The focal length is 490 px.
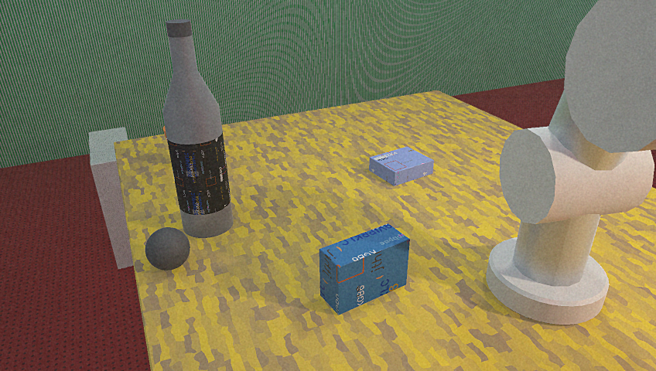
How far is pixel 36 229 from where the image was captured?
2.457m

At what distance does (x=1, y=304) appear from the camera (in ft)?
6.446

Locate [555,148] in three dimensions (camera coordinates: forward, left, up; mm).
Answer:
(483, -225, 37)

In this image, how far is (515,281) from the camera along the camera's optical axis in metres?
0.569

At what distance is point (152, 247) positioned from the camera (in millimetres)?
621

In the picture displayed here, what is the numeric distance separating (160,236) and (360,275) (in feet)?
0.859

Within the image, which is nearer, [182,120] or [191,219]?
[182,120]

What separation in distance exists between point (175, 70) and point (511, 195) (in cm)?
44.1

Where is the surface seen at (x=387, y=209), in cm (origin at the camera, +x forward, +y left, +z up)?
(78.6, -9.5, -3.8)

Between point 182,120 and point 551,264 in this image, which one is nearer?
point 551,264

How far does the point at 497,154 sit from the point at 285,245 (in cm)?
49.9

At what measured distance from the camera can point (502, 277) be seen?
57.8 centimetres

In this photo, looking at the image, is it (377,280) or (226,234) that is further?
(226,234)

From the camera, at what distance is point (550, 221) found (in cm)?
51.6

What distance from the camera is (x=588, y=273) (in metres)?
0.582

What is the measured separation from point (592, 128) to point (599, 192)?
0.584ft

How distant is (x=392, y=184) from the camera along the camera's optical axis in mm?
855
